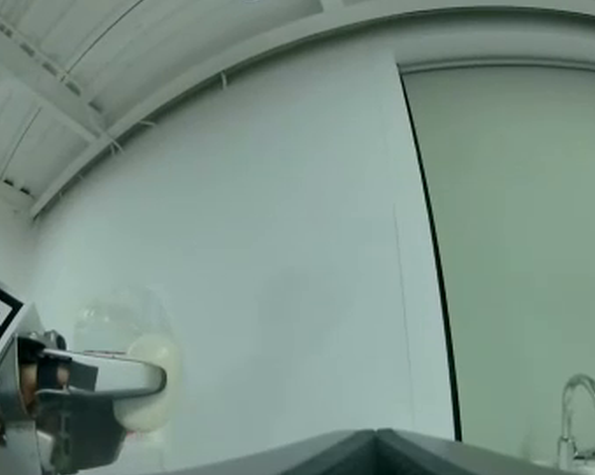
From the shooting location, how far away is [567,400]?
0.298 m

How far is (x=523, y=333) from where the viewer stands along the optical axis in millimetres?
564

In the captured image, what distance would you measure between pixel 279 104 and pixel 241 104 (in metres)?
0.285

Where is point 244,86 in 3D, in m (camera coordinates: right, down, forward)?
(-0.329, -0.877, 1.552)

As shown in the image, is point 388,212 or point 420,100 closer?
point 388,212

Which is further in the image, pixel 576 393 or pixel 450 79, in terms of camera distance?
pixel 450 79

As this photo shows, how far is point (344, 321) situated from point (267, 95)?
1.221 metres

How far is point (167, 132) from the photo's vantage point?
173.5 cm

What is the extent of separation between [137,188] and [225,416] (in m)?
1.396

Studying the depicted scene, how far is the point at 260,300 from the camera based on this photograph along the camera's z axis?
0.831 m

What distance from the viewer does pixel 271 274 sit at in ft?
2.809

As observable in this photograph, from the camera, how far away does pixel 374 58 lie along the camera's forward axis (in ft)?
3.927

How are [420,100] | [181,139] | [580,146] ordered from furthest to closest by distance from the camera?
1. [181,139]
2. [420,100]
3. [580,146]

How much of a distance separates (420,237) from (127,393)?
0.713m

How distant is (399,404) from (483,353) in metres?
0.320

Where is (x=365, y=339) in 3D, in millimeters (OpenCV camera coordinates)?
(171, 261, 635)

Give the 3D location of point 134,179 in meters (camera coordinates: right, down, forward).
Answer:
(-1.022, -0.385, 1.659)

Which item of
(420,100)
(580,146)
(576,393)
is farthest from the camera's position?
(420,100)

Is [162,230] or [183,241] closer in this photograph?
[183,241]

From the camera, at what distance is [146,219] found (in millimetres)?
1369

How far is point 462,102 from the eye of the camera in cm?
108.1

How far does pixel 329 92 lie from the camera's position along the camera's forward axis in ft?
3.881

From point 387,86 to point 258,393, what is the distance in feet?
4.094
